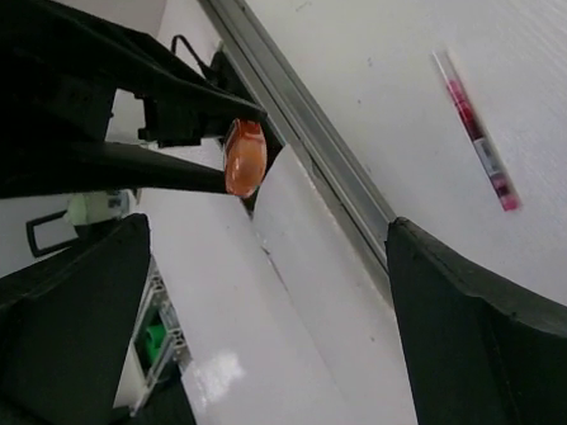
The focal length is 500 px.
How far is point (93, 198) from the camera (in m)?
1.043
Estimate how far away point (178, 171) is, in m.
0.194
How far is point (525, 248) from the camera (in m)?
0.367
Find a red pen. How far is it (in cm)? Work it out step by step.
Position in the image: (499, 180)
Edges: (436, 52), (513, 208)
Apparent size = sqrt((513 - 436)**2 + (208 - 52)**2) = 174 px
Real size ~ 14.1 cm
Distance from the camera = focal length * real size / apparent size = 500 * 14.1 / 174 = 40.5 cm
